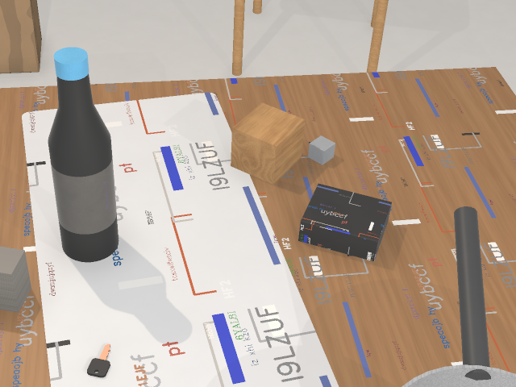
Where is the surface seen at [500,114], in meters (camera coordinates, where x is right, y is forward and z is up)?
(0.327, 1.138, 0.107)

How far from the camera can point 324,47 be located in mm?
2559

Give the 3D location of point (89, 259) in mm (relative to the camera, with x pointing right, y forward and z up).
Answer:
(-176, 880, -69)

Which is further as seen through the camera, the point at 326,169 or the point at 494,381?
the point at 326,169

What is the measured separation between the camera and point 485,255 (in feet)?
3.028

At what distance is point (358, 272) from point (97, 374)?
11.50 inches

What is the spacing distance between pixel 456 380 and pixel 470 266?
0.352 feet

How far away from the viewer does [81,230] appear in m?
0.853

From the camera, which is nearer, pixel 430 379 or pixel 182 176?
pixel 430 379

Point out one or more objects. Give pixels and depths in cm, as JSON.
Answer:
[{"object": "bottle", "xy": [81, 164], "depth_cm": 80.0}, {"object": "box", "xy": [345, 222], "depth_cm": 90.7}]

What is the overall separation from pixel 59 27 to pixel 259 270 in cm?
188.5

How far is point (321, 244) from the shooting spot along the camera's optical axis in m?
0.916

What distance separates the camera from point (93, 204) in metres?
0.835

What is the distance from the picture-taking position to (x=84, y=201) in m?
0.829

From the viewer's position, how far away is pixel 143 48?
250.2cm

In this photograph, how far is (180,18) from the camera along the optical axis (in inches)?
104.58

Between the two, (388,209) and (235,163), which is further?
(235,163)

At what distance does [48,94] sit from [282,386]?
21.73 inches
